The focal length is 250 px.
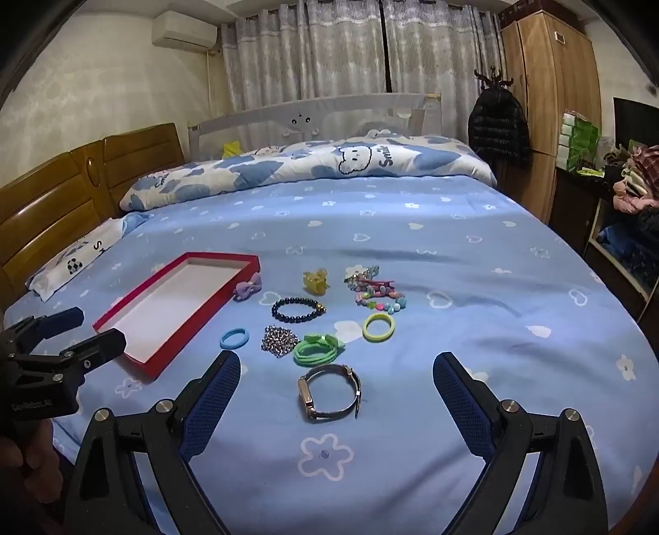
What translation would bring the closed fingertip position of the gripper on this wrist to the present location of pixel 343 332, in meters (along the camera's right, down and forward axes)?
(0.009, 0.023, 0.166)

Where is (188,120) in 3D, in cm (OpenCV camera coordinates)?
(-132.5, -146.4, 166.7)

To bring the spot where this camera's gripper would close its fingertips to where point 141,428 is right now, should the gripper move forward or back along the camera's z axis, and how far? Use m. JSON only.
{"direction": "back", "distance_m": 0.079}

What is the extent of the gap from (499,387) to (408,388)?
0.094 metres

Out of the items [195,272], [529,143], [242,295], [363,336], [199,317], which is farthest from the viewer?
[529,143]

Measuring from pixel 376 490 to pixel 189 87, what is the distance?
9.096 ft

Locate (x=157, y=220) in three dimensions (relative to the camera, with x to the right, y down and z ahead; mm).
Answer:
(-780, -271, 899)

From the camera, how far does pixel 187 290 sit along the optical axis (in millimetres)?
416

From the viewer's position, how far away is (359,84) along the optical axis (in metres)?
1.758

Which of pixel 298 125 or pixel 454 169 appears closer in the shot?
pixel 454 169

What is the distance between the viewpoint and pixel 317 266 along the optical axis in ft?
1.464

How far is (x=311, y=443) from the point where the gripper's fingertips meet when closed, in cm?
11.0

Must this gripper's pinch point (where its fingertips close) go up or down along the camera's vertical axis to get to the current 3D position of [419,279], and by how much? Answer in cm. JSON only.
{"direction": "up", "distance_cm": 4.1}

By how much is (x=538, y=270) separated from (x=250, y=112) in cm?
191.6

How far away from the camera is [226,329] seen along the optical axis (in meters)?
0.320

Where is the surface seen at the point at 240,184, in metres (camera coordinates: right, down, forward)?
(-0.443, -0.457, 1.073)

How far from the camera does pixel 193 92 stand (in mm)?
1612

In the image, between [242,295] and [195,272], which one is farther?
[195,272]

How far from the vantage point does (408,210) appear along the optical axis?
25.97 inches

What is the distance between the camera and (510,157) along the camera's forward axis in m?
1.480

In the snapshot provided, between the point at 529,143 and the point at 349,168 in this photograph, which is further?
the point at 529,143

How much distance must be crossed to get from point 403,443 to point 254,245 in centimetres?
49.8

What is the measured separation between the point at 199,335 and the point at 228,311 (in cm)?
6.0

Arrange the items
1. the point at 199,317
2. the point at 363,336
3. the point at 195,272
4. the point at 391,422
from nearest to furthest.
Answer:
1. the point at 391,422
2. the point at 363,336
3. the point at 199,317
4. the point at 195,272

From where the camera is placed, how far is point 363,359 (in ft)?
0.844

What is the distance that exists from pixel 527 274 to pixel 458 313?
0.180 m

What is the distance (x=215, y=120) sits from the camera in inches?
59.61
